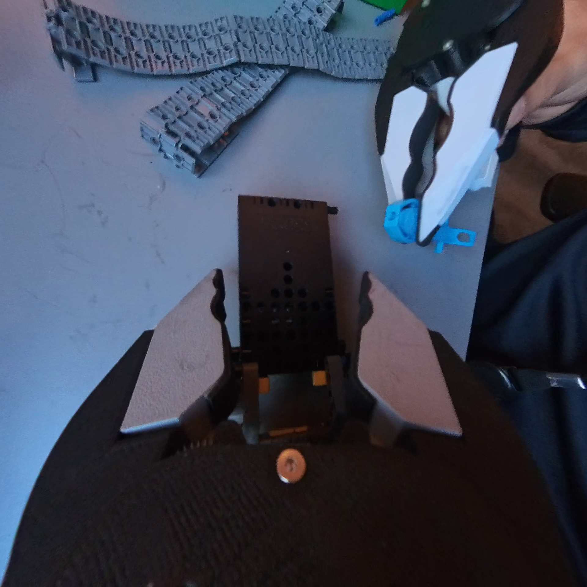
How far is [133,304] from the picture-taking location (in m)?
0.147

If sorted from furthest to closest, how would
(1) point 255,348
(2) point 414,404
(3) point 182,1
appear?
(3) point 182,1, (1) point 255,348, (2) point 414,404

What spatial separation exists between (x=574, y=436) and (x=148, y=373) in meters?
0.245

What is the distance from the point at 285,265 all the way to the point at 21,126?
18.0 centimetres

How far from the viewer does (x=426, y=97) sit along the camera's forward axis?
153 millimetres

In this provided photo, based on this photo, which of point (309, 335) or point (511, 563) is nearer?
point (511, 563)

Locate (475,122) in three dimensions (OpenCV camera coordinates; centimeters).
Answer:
(9.8, -9.2, 13.2)

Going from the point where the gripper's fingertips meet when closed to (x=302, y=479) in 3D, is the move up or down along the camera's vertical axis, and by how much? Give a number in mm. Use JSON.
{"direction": "down", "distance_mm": 51}

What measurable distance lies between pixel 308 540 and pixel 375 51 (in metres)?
0.314

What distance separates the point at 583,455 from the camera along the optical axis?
0.151 m

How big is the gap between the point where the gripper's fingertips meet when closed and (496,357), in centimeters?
18.6

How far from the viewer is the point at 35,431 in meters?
0.127

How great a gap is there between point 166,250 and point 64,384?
91 millimetres

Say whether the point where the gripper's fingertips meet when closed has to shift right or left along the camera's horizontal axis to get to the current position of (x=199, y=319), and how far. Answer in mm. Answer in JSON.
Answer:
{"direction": "left", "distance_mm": 35}

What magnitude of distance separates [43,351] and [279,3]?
1.022ft

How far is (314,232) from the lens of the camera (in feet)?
0.495

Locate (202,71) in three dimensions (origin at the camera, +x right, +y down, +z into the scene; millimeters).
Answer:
(-67, -164, 182)

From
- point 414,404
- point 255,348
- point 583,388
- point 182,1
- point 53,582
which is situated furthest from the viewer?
point 182,1

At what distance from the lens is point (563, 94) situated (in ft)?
0.527

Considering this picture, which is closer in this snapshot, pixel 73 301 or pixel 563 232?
pixel 73 301

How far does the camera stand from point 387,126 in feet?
0.562

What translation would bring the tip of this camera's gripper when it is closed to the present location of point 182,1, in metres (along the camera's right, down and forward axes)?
(-0.084, -0.206, 0.034)

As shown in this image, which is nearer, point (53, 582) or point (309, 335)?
point (53, 582)

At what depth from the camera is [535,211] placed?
48.22 inches

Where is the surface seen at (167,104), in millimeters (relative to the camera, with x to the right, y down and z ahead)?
(-78, -117, 153)

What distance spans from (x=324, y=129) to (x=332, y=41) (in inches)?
2.97

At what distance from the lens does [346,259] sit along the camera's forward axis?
18.5 centimetres
